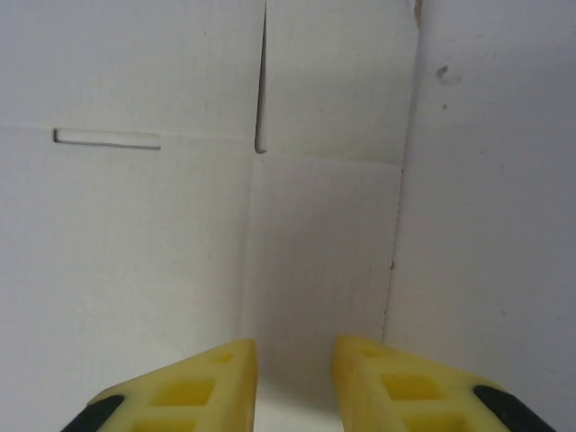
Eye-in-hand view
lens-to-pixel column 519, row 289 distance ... 0.077 m.
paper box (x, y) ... column 315, row 244
